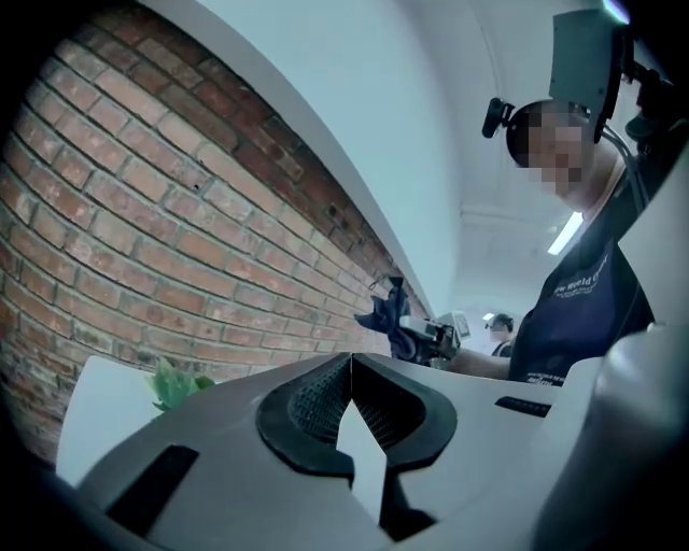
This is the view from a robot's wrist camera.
larger camera distance point <268, 328> or point <478, 181> ... point <478, 181>
larger camera distance point <404, 248> or point <285, 221> ... point <404, 248>
larger camera distance point <371, 252> or point <477, 288> ... point <477, 288>
point <478, 181> to point <231, 140> straight line (cm) ... 257.2
point <231, 140> range from camera (cm) ... 26.5
estimated 3D distance, point <404, 248> to point <285, 221> (cm) ... 53.0
3D distance between point <477, 288> and point <371, 252> (cm) ... 339.0
